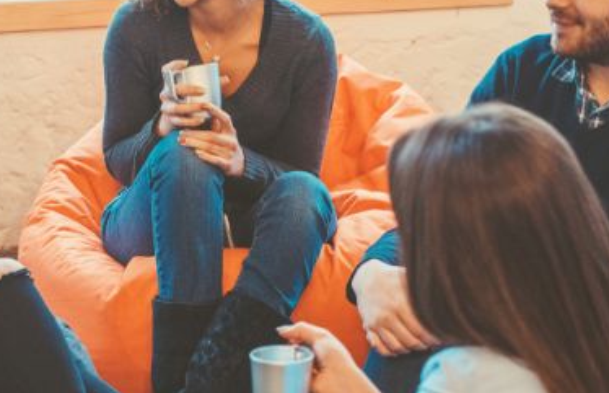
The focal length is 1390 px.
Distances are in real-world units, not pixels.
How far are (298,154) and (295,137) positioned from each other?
0.03 meters

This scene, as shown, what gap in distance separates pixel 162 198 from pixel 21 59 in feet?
4.56

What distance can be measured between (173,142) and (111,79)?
360mm

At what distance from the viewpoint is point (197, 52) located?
114 inches

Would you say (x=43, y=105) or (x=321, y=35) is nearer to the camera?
(x=321, y=35)

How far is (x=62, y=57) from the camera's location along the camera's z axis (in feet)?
12.5

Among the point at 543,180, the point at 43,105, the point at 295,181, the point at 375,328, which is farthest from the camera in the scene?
the point at 43,105

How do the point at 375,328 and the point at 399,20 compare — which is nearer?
the point at 375,328

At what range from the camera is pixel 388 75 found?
3.92 meters

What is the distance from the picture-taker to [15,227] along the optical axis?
398 cm

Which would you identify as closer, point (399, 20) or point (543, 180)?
point (543, 180)

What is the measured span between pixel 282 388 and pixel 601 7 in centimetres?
83

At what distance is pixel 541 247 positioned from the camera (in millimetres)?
1309

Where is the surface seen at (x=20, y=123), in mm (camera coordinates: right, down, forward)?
(-796, -206, 3857)

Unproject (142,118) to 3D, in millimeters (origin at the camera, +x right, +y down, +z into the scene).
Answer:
(-340, -164, 2911)

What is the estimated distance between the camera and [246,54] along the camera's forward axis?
2904mm

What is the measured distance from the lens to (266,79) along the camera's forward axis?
2.87m

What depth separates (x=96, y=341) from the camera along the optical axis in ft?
9.04

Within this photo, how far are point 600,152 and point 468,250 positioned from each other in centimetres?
104

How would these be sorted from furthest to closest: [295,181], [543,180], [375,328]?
[295,181] → [375,328] → [543,180]

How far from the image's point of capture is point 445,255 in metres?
1.32

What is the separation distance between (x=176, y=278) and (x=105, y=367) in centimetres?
36

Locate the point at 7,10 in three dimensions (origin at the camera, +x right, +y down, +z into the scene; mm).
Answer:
(-804, -503, 3726)
